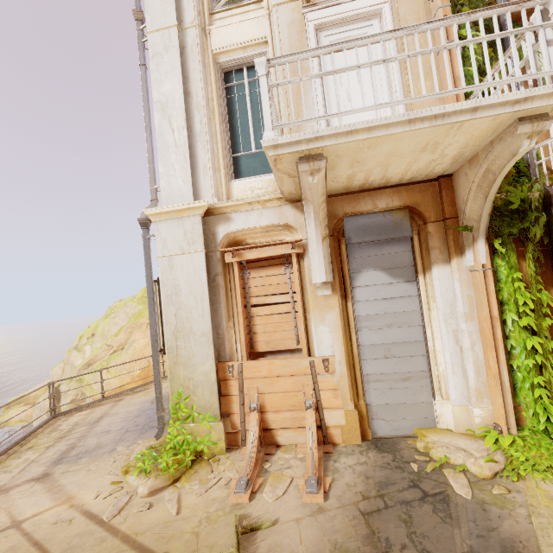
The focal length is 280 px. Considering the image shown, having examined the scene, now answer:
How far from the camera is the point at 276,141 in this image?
134 inches

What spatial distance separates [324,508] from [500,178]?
16.6 ft

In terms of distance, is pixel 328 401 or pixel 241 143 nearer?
pixel 328 401

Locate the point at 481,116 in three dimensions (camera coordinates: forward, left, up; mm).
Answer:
(3135, -2327, 1817)

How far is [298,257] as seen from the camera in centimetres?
548

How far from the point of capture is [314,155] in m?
3.57

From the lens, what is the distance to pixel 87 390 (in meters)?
26.7

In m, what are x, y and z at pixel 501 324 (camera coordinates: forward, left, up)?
(4.62, -3.76, -0.80)

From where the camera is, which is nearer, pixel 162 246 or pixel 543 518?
pixel 543 518

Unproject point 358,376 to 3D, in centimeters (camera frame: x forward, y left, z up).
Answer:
(518, -153, -187)

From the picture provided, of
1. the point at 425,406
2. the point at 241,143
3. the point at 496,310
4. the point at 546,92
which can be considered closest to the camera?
the point at 546,92

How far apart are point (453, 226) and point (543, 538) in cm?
385

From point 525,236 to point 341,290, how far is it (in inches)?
129

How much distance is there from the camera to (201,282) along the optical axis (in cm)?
531

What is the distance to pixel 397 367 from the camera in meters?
5.12

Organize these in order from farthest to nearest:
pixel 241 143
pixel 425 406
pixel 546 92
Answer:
pixel 241 143
pixel 425 406
pixel 546 92

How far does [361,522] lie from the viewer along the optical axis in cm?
333

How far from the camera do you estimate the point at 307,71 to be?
542 cm

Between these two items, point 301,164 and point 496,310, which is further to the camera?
point 496,310

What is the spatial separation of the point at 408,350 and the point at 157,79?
24.3 feet

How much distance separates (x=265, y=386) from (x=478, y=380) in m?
3.65

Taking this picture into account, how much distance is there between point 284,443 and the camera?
16.9ft

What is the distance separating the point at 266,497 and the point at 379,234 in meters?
4.60
